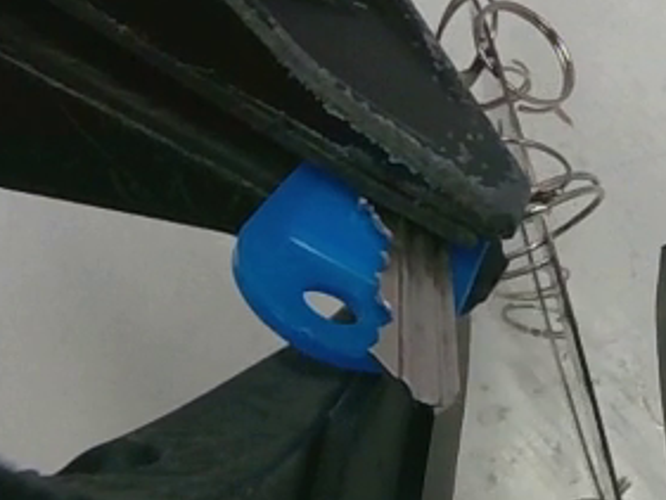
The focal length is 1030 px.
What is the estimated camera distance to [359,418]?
0.281ft

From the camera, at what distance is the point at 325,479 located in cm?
7.4

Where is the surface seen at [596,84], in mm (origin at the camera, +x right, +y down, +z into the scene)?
(96, -61, 368)

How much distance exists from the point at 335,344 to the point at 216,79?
0.03m

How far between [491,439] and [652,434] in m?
0.05

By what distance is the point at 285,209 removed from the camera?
104mm

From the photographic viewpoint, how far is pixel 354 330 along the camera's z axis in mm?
102

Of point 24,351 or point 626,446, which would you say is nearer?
point 626,446

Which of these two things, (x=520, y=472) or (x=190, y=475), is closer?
(x=190, y=475)

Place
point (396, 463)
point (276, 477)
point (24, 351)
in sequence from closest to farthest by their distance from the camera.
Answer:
point (276, 477) < point (396, 463) < point (24, 351)

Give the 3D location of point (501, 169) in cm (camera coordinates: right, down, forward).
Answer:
(1.8, -0.9, 11.3)

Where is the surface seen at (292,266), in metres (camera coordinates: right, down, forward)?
(-0.003, 0.001, 0.100)

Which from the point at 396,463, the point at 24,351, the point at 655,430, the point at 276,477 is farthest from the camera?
the point at 24,351

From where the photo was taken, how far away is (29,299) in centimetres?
38.1

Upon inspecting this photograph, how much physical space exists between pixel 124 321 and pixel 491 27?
0.17 metres

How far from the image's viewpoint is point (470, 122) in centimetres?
11.8

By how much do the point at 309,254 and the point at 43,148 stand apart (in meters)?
0.04

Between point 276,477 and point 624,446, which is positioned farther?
point 624,446

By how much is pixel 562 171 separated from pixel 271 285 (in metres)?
0.27

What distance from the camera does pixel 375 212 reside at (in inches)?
4.28

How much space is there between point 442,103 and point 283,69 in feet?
0.07

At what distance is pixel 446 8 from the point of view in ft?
1.30

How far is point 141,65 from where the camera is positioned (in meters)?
0.12
